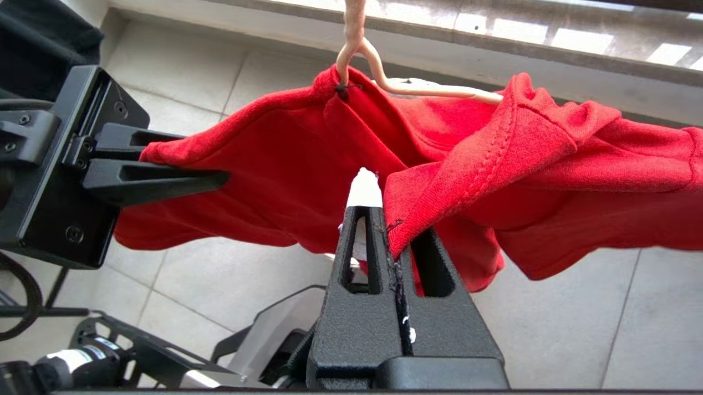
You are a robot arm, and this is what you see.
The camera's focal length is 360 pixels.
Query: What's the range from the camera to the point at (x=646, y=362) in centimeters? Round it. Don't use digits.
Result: sixty-seven centimetres
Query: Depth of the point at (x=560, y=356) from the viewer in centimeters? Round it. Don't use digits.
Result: seventy-four centimetres
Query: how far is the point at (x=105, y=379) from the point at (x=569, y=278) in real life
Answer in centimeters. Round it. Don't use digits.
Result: eighty-five centimetres
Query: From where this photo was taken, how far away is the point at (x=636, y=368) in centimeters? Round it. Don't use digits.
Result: sixty-seven centimetres
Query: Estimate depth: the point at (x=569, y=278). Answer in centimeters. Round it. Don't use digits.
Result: seventy-four centimetres
